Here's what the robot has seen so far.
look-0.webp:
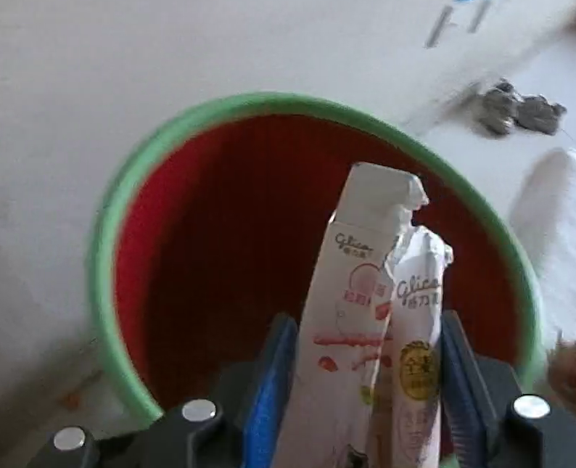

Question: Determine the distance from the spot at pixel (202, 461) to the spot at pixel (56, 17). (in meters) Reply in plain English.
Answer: As the crow flies, the spot at pixel (202, 461) to the spot at pixel (56, 17) is 0.272 meters.

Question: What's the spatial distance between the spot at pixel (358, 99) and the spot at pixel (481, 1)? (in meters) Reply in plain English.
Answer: In the real scene, the spot at pixel (358, 99) and the spot at pixel (481, 1) are separated by 0.341 meters, point to point.

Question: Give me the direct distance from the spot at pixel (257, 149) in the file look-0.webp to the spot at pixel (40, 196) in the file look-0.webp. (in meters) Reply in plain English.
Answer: A straight line from the spot at pixel (257, 149) in the file look-0.webp to the spot at pixel (40, 196) in the file look-0.webp would be 0.193 meters long.

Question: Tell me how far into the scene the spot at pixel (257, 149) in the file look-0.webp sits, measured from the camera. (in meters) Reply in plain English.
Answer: The depth of the spot at pixel (257, 149) in the file look-0.webp is 0.300 meters.

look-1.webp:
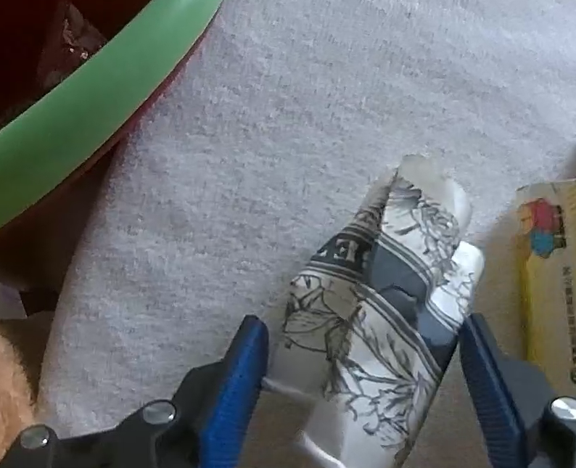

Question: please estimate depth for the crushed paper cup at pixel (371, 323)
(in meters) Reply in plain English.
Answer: The crushed paper cup at pixel (371, 323) is at a depth of 0.098 meters.

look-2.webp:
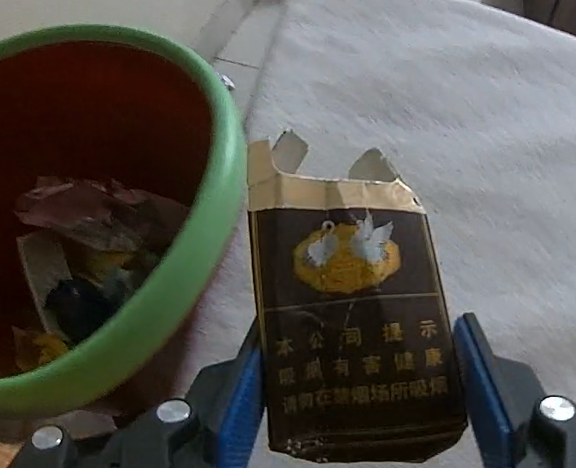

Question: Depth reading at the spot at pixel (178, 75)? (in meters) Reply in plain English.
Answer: The camera is separated from the spot at pixel (178, 75) by 0.254 meters.

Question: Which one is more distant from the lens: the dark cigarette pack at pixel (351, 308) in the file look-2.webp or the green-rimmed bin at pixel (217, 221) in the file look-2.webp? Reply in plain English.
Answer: Between the dark cigarette pack at pixel (351, 308) in the file look-2.webp and the green-rimmed bin at pixel (217, 221) in the file look-2.webp, the object deeper in the scene is the green-rimmed bin.

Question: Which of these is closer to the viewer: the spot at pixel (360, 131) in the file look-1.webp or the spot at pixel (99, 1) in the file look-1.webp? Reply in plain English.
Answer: Looking at the spot at pixel (360, 131) in the file look-1.webp and the spot at pixel (99, 1) in the file look-1.webp, the camera sits closer to the spot at pixel (360, 131) in the file look-1.webp.

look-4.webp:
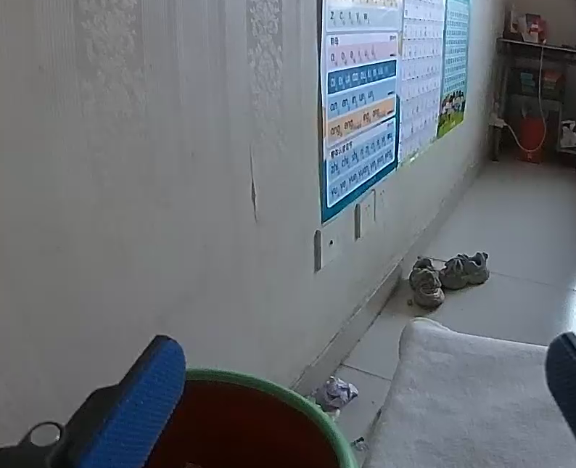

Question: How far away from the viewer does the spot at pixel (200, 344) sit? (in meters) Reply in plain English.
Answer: The camera is separated from the spot at pixel (200, 344) by 0.630 meters.

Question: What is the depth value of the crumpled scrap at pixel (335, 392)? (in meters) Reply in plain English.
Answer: Relative to the camera, the crumpled scrap at pixel (335, 392) sits at a depth of 0.947 meters.

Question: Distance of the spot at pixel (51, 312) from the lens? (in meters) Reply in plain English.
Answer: Looking through the camera, the spot at pixel (51, 312) is about 0.414 meters away.

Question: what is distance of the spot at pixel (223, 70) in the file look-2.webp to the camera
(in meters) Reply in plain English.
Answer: The spot at pixel (223, 70) in the file look-2.webp sits 0.914 meters from the camera.

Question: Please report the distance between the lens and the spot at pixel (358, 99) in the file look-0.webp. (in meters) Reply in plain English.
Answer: The depth of the spot at pixel (358, 99) in the file look-0.webp is 0.651 meters.

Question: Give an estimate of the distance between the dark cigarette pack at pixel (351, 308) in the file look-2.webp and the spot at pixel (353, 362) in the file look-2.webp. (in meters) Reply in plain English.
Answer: In the real scene, the dark cigarette pack at pixel (351, 308) in the file look-2.webp and the spot at pixel (353, 362) in the file look-2.webp are separated by 0.013 meters, point to point.

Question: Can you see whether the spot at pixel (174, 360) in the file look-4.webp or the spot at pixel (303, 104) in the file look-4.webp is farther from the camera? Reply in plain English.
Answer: Of the spot at pixel (174, 360) in the file look-4.webp and the spot at pixel (303, 104) in the file look-4.webp, the one sitting further away is the spot at pixel (303, 104) in the file look-4.webp.

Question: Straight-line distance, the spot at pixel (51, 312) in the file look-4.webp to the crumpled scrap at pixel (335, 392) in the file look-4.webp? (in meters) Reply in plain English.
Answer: The segment joining the spot at pixel (51, 312) in the file look-4.webp and the crumpled scrap at pixel (335, 392) in the file look-4.webp has a length of 0.691 meters.

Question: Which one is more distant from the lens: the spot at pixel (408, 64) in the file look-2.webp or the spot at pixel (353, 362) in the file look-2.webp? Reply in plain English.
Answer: Of the spot at pixel (408, 64) in the file look-2.webp and the spot at pixel (353, 362) in the file look-2.webp, the camera is farther from the spot at pixel (408, 64) in the file look-2.webp.

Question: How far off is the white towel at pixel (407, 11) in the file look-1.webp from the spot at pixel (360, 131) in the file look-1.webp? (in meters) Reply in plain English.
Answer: The vector from the spot at pixel (360, 131) in the file look-1.webp to the white towel at pixel (407, 11) in the file look-1.webp has a length of 0.078 meters.

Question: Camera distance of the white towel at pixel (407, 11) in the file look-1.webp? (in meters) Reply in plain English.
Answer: The white towel at pixel (407, 11) in the file look-1.webp appears at a camera distance of 0.192 meters.

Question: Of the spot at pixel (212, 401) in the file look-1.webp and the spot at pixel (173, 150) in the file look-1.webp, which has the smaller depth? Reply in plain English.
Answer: Between the spot at pixel (173, 150) in the file look-1.webp and the spot at pixel (212, 401) in the file look-1.webp, the nearer to the camera turns out to be the spot at pixel (212, 401) in the file look-1.webp.

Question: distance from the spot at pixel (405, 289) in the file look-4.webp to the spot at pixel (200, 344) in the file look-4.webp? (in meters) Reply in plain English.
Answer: Measured point to point, the spot at pixel (405, 289) in the file look-4.webp and the spot at pixel (200, 344) in the file look-4.webp are 0.849 meters apart.

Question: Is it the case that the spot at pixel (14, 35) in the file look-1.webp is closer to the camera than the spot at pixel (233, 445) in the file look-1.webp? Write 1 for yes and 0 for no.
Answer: 0

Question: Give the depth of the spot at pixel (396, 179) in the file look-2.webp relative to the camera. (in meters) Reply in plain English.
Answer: Measured from the camera, the spot at pixel (396, 179) in the file look-2.webp is 0.125 meters away.

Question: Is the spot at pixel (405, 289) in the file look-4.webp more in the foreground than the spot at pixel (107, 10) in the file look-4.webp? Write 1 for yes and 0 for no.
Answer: 0

